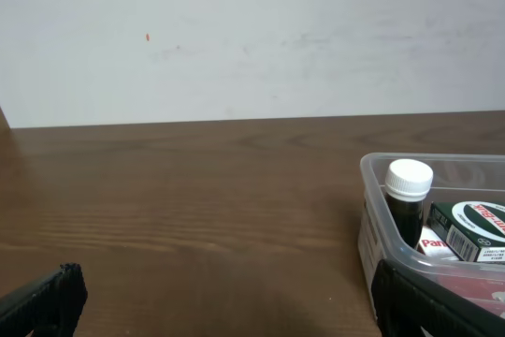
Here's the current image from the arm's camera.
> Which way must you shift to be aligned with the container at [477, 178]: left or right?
Looks like right.
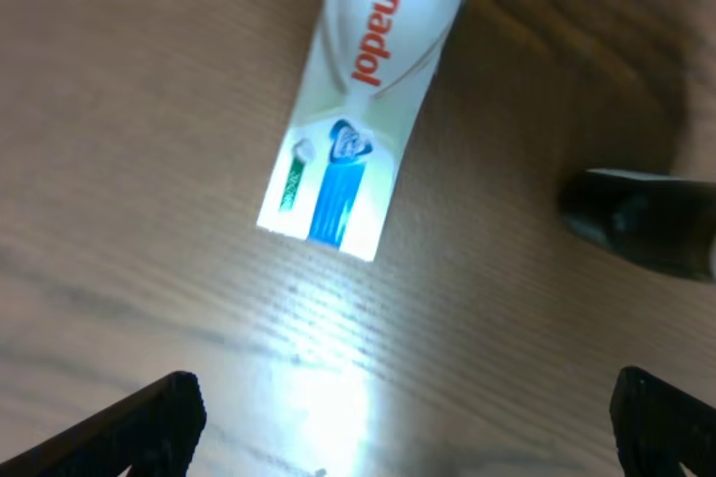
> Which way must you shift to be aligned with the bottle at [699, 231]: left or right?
Looks like right.
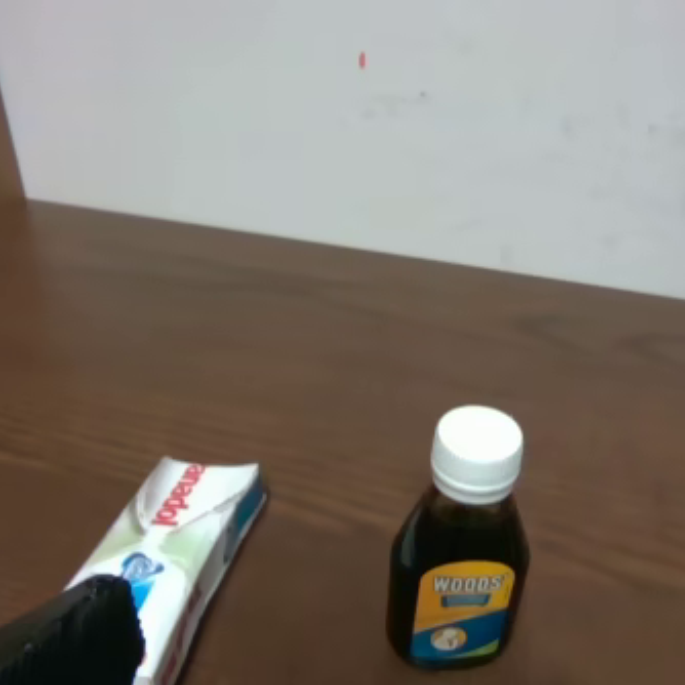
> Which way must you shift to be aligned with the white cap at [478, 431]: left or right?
Looks like right.
